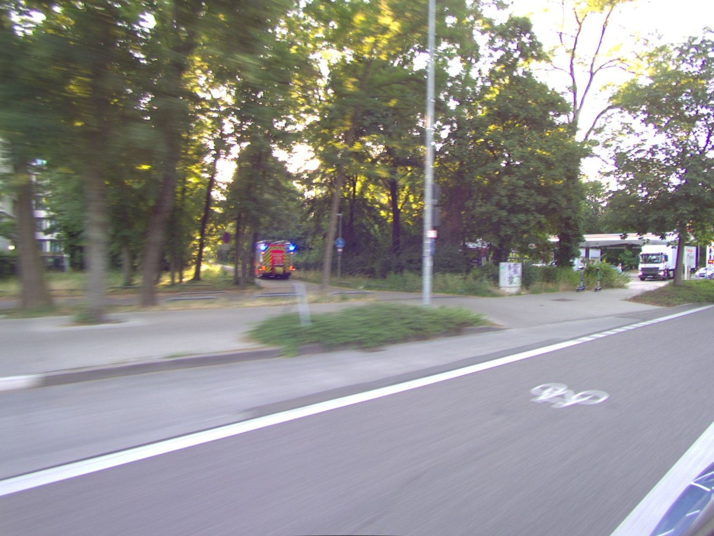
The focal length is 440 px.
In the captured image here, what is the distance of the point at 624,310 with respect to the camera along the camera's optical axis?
600 inches

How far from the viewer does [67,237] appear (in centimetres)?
3708

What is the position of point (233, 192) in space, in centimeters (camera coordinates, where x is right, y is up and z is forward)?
(-610, 360, 2174)

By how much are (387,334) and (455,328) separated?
214cm

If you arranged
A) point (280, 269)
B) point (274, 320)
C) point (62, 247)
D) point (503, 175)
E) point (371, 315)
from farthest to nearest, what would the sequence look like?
point (62, 247), point (280, 269), point (503, 175), point (371, 315), point (274, 320)

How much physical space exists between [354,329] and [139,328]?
166 inches

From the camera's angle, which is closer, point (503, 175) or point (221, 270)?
point (503, 175)

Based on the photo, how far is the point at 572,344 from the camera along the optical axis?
8.62 m

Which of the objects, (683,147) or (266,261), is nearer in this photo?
(683,147)

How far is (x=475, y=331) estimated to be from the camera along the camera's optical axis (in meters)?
10.5

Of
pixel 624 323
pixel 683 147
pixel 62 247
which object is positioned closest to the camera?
pixel 624 323

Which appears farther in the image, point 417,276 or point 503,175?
point 417,276

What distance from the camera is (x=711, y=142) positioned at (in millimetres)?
19692

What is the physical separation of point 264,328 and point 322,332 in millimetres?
1095

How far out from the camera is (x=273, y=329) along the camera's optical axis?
26.9 ft

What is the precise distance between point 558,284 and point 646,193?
5.69 meters

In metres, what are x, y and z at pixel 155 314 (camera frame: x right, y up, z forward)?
(-4.74, -1.05, 10.35)

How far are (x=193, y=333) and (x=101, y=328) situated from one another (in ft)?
5.95

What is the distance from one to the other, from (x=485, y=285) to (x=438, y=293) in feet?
6.95

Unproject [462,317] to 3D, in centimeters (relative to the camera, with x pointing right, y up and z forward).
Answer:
(250, -113, 1060)

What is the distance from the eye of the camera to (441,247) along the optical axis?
24486 millimetres

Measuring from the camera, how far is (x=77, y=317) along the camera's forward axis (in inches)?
356

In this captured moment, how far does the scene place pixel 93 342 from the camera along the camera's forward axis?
7335 mm
